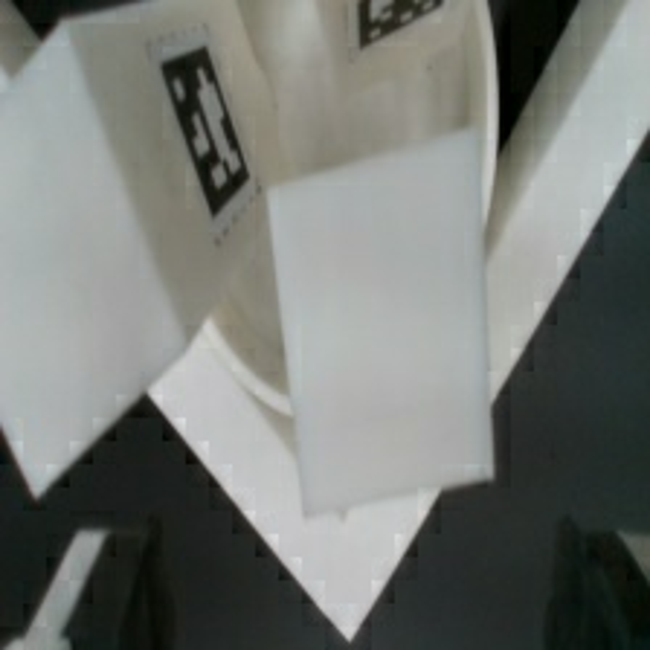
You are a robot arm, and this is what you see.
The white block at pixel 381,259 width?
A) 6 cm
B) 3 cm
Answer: B)
